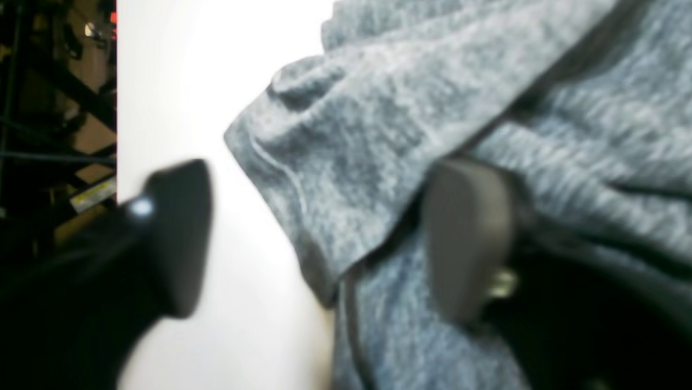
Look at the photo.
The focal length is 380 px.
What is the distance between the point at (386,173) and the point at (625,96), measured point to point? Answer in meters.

~0.071 m

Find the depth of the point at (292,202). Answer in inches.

~6.9 in

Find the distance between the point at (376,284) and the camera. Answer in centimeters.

~14.5 cm

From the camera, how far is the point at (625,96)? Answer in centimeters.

~10.3 cm

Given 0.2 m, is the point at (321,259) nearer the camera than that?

Yes

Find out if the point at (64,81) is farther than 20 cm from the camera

Yes

